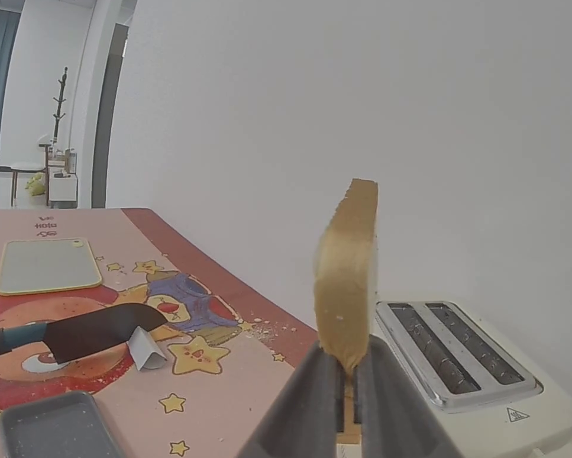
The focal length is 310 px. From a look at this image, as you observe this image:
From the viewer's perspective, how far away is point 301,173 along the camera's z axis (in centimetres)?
51.6

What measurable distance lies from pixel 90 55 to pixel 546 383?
4.02 meters

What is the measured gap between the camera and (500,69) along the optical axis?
26.2cm

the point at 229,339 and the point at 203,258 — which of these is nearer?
the point at 229,339

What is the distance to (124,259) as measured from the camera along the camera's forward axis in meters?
0.68

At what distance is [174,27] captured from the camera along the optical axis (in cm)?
97.1

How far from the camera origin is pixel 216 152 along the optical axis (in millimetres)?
732

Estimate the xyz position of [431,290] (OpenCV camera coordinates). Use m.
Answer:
(0.178, 0.082, 0.358)

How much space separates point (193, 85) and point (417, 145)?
713mm

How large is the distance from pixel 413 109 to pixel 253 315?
1.394ft

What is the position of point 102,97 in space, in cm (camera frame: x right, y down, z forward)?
(-178.9, -115.9, 262.2)

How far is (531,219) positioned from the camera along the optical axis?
0.856ft

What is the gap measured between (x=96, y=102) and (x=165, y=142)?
2.43 m

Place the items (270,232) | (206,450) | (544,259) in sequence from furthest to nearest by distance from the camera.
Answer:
(270,232)
(206,450)
(544,259)

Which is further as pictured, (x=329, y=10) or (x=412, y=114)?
(x=329, y=10)

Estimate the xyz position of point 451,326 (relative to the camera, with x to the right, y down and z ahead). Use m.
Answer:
(0.149, 0.096, 0.258)

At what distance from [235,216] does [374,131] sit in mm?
378

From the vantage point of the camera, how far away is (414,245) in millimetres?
371

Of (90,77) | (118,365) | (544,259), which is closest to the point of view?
(544,259)

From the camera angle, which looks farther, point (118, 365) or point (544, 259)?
point (118, 365)

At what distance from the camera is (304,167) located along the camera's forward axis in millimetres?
511

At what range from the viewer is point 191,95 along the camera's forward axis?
83.6cm

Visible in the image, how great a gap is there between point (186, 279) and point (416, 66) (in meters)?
0.58
